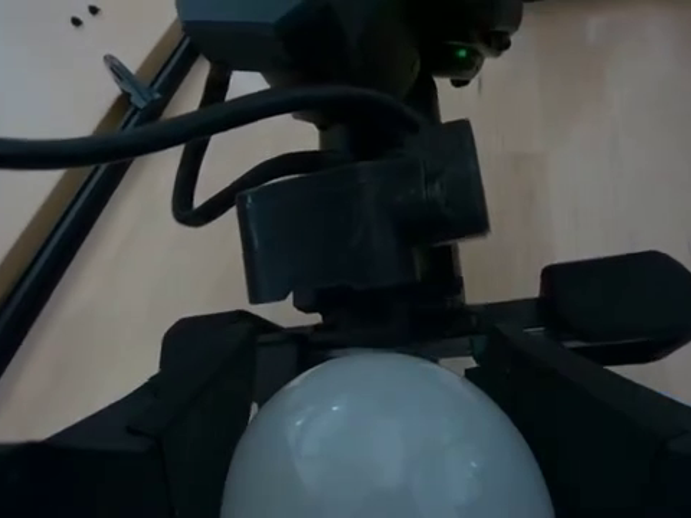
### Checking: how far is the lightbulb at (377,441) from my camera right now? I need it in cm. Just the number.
7.1

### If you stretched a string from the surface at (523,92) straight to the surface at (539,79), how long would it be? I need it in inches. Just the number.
0.6

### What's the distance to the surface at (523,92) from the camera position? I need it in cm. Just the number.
31.1

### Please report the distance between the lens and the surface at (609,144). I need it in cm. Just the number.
27.3

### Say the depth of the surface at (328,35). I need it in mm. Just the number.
116

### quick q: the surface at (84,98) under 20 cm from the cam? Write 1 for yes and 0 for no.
0

